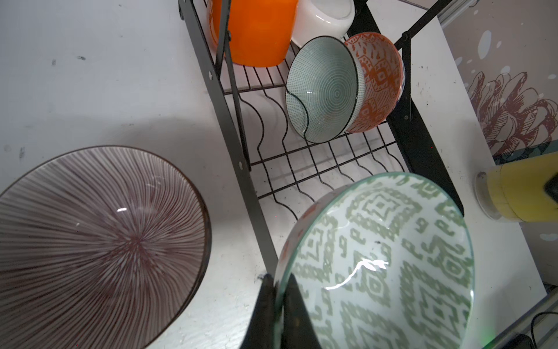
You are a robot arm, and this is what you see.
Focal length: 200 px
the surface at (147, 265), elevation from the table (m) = 0.052
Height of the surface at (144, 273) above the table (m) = 0.053
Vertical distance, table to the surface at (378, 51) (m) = 0.104
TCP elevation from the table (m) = 0.142
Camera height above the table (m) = 0.240
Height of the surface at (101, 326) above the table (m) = 0.070
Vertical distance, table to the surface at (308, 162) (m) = 0.000
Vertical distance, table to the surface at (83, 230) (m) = 0.053
